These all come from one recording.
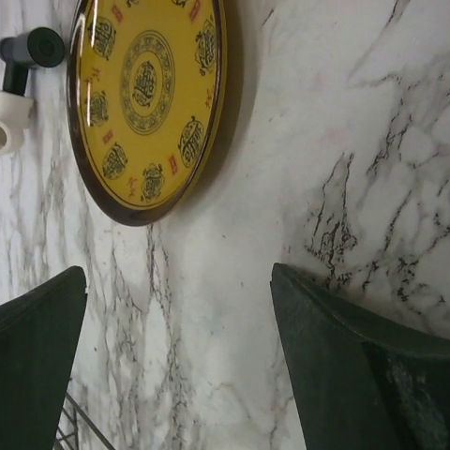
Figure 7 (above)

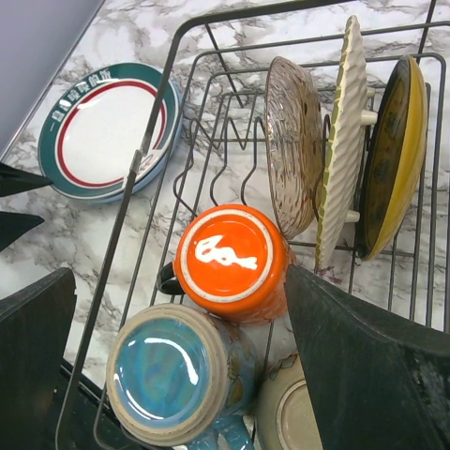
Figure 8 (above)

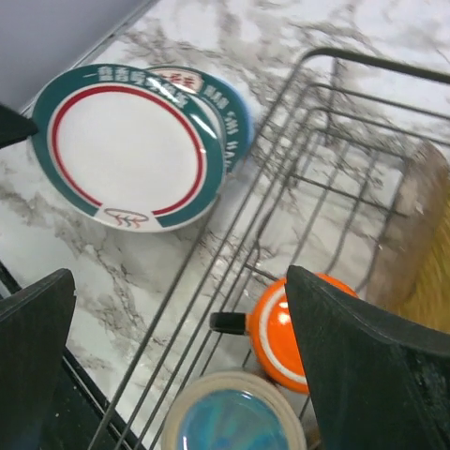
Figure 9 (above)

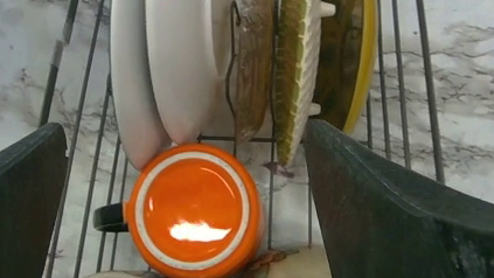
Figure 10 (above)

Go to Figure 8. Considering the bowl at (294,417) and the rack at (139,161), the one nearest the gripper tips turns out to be the bowl.
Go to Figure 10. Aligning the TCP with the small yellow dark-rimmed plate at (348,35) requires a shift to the right.
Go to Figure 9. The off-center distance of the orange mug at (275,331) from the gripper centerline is 6.2 cm right.
